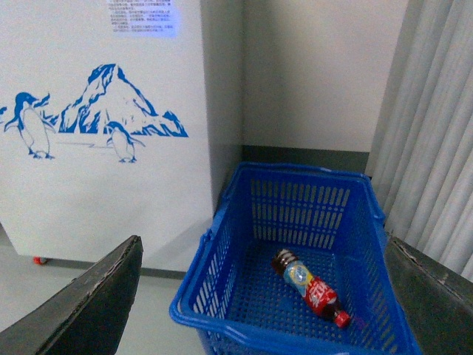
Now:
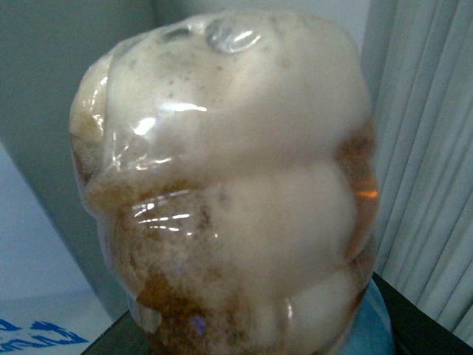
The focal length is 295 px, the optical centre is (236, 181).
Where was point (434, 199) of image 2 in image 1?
out of view
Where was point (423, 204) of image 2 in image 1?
out of view
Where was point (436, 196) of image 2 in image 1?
out of view
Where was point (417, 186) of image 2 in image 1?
out of view
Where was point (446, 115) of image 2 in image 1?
out of view
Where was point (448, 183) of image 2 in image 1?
out of view
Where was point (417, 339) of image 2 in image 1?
on the gripper
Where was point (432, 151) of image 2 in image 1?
out of view
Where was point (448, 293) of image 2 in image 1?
out of view
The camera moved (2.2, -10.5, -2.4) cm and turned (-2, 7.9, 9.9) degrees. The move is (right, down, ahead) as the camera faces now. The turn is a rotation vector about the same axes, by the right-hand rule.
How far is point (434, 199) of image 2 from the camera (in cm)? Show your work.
Same point in image 1: out of view, so can't triangulate
Estimated depth ~ 45.4 cm
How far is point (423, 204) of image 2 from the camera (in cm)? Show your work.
Same point in image 1: out of view, so can't triangulate
Estimated depth ~ 48.0 cm
